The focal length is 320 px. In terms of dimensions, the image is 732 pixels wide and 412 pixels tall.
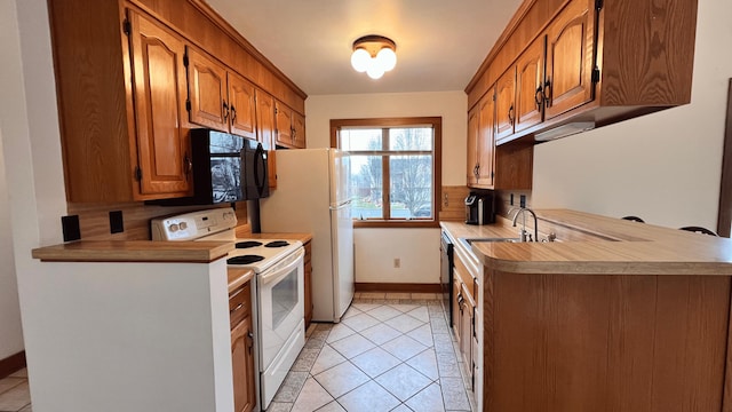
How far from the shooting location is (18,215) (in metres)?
1.28

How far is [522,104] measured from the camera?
2064 millimetres

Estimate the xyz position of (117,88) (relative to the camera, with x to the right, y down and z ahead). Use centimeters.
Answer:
(-104, -49, 135)

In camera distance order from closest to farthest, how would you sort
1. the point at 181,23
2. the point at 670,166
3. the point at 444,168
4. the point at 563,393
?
1. the point at 563,393
2. the point at 181,23
3. the point at 670,166
4. the point at 444,168

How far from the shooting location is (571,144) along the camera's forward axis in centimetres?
259

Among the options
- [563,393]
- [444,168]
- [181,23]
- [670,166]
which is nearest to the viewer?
[563,393]

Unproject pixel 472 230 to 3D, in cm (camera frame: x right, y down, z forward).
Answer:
(99, 23, 296)

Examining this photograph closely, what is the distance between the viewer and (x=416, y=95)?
148 inches

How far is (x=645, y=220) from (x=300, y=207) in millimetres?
3064

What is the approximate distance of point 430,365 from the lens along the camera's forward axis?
2.40m

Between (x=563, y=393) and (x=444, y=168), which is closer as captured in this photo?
(x=563, y=393)

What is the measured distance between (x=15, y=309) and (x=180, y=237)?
171 centimetres

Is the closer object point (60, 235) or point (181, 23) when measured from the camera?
point (60, 235)

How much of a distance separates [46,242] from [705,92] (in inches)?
182

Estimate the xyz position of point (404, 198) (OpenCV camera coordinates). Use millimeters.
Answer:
(468, -91, 3934)

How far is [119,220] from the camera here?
5.47 ft

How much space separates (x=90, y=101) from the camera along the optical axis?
1.36 m

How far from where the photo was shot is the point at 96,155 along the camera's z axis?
4.55ft

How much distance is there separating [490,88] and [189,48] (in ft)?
7.54

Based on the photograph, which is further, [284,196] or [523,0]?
[284,196]

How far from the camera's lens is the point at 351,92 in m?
3.75

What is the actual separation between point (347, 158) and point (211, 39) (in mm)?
1682

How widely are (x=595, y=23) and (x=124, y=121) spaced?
6.39 ft
